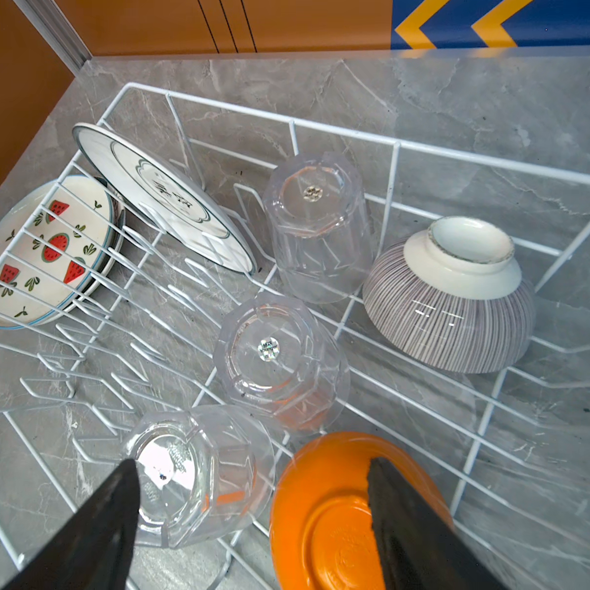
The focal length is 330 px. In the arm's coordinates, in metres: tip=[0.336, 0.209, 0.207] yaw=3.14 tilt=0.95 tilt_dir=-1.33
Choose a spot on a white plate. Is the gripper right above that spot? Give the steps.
White plate: pixel (4, 300)
Spot straight below the gripper: (316, 463)
Offset right in the picture ≈ -0.372 m
Offset up in the picture ≈ 0.169 m
Picture right, in the arm's axes = (cos(yaw), sin(yaw)) = (cos(3.14), sin(3.14)) = (-1.000, 0.002)
Picture up, in the arm's axes = (-sin(yaw), cos(yaw)) = (-0.002, -1.000)
Move = offset right × picture right + offset up × picture up = -0.372 × (-1.000, 0.002) + 0.169 × (-0.002, -1.000) = (0.372, -0.170) m
Goal = tip + move = (0.336, 0.209) + (0.372, -0.170) = (0.708, 0.039) m
Length of the move = √(0.372² + (-0.170)²) = 0.409 m
Lined up (within 0.02 m)? 0.409 ≥ 0.02, so no
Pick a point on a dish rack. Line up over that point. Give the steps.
Dish rack: pixel (118, 361)
Spot straight below the gripper: (316, 463)
Offset right in the picture ≈ -0.217 m
Offset up in the picture ≈ 0.093 m
Picture right, in the arm's axes = (cos(yaw), sin(yaw)) = (cos(3.14), sin(3.14)) = (-1.000, 0.002)
Picture up, in the arm's axes = (-sin(yaw), cos(yaw)) = (-0.002, -1.000)
Move = offset right × picture right + offset up × picture up = -0.217 × (-1.000, 0.002) + 0.093 × (-0.002, -1.000) = (0.217, -0.093) m
Goal = tip + move = (0.336, 0.209) + (0.217, -0.093) = (0.553, 0.116) m
Length of the move = √(0.217² + (-0.093)²) = 0.236 m
Already lined up (within 0.02 m)? 0.236 ≥ 0.02, so no
